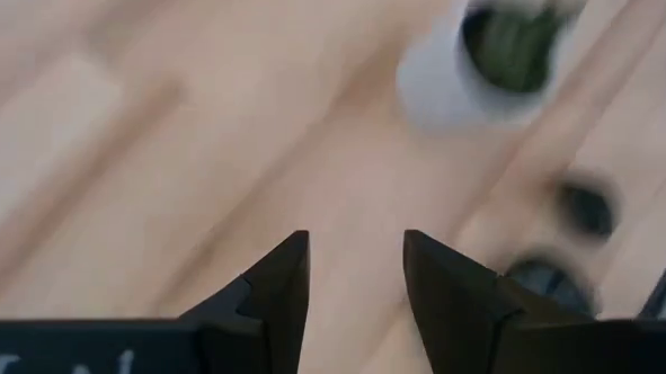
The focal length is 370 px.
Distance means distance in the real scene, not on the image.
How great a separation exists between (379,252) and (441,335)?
7.22 inches

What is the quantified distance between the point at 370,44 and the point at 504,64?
99mm

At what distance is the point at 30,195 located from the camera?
20.1 cm

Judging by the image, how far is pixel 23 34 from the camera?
201 mm

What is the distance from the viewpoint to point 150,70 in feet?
0.723

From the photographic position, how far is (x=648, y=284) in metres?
0.345

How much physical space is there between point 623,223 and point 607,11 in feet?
0.641

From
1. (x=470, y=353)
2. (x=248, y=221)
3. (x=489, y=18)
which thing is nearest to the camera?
(x=470, y=353)

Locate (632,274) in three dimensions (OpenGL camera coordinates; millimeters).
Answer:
(277, -81, -339)

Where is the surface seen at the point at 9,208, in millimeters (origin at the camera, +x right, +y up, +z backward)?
(-180, -12, -197)

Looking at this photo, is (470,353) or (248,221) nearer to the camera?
(470,353)

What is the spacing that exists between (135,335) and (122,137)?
215mm

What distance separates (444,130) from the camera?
0.270 metres

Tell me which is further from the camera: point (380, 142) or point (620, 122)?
point (620, 122)

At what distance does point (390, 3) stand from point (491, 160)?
14.5 cm

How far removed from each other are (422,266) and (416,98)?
0.172 meters

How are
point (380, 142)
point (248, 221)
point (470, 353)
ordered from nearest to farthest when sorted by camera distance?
point (470, 353) → point (248, 221) → point (380, 142)

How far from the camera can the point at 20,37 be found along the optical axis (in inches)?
7.89

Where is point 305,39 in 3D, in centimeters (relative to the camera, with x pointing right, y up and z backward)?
(-1.9, 10.1, -25.0)

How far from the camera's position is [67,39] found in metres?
0.207

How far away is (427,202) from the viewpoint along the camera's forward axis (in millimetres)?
276

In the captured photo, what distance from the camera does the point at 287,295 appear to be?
7.1 centimetres

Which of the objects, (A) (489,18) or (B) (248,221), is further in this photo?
(B) (248,221)
